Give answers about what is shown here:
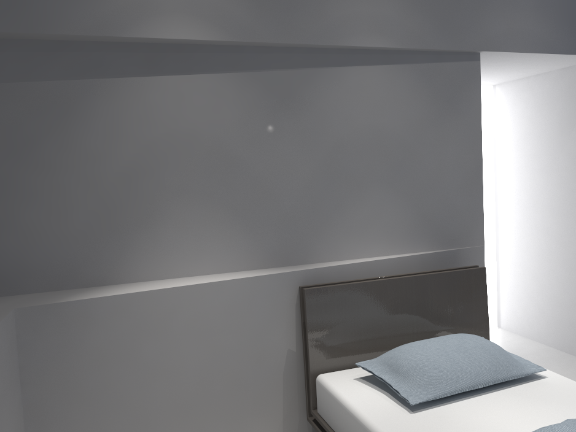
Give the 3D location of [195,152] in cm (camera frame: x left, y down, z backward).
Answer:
(44, -30, -260)

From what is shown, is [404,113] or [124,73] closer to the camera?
[124,73]

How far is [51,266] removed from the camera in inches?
95.8

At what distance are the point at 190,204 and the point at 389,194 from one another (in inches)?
41.9

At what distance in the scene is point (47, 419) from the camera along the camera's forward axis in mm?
2213

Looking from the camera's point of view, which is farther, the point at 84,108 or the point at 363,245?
the point at 363,245

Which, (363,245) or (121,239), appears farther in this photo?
(363,245)

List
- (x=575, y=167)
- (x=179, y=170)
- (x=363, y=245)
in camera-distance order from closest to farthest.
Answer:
(x=179, y=170)
(x=363, y=245)
(x=575, y=167)

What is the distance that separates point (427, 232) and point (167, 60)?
163 cm

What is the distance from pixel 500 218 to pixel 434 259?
171 cm

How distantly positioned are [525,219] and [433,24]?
6.31 feet

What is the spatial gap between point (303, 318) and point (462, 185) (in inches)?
47.6

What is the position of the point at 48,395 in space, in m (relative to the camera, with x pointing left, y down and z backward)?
(0.96, 0.72, -2.21)

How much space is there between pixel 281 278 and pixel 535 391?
1196 mm

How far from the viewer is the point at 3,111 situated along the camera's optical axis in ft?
7.67

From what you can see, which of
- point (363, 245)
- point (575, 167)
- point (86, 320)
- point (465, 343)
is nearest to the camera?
point (86, 320)

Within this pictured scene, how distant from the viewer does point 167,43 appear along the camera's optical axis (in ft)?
8.29

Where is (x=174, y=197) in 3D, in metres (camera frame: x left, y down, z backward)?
(0.54, -0.09, -2.58)

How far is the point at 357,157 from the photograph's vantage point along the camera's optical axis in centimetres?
286

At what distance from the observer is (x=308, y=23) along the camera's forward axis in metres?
2.66

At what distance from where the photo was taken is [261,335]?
2.58 m

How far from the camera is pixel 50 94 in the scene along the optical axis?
239 cm

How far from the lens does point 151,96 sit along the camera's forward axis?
252 cm
